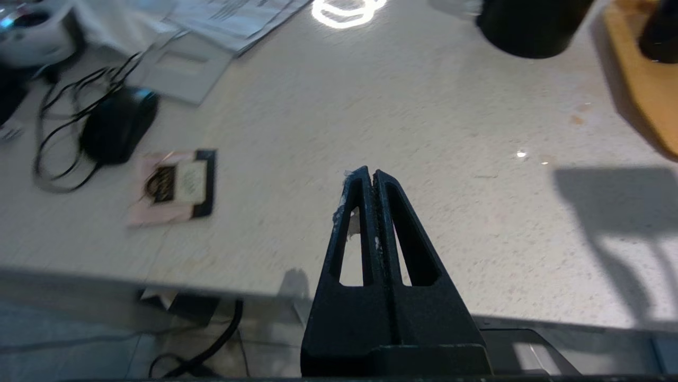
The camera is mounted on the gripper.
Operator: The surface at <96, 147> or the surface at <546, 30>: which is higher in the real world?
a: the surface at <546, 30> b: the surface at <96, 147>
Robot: a
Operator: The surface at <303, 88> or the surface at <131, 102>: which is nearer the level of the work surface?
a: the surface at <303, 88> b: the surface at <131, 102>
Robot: a
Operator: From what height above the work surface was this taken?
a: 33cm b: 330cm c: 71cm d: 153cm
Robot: a
